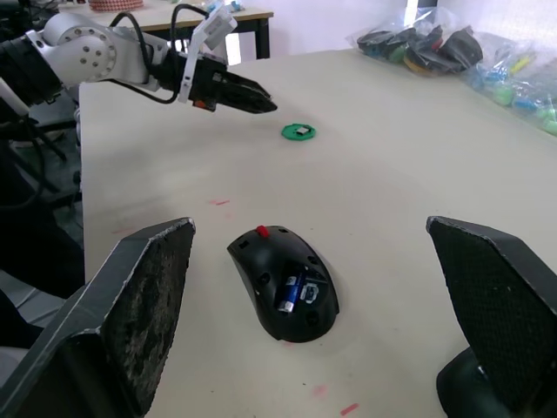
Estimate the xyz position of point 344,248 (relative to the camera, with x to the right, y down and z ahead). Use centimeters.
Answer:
(5.8, 3.4, 28.8)

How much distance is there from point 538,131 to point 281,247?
0.45 meters

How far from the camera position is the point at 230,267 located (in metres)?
0.28

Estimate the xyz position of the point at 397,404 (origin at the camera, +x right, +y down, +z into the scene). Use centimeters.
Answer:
(6.9, 11.1, 18.9)

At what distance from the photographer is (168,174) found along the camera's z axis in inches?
15.32

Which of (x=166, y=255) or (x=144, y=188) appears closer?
(x=166, y=255)

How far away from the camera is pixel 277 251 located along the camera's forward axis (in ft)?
0.81

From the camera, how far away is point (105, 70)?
349 mm

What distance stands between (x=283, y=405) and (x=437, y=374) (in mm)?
95

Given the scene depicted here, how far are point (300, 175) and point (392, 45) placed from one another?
1.602ft

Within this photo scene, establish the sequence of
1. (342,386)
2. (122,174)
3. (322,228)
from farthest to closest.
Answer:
(122,174), (322,228), (342,386)

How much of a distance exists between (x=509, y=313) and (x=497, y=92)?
60.4 centimetres

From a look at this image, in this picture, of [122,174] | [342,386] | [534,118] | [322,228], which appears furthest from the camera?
[534,118]

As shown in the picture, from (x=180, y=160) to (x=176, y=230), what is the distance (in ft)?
1.12

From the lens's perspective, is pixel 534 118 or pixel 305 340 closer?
pixel 305 340

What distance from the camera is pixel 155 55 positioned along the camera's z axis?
37.6 centimetres

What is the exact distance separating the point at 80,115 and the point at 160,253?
22.16 inches

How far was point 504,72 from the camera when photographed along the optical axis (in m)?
0.53

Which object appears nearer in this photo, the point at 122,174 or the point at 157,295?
the point at 157,295

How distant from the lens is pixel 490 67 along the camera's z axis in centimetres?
56.4

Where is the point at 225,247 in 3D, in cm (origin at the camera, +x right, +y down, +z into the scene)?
(-4.4, 3.4, 29.5)

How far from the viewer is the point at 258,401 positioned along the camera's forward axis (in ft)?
0.63

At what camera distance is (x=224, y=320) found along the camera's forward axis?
0.24 metres
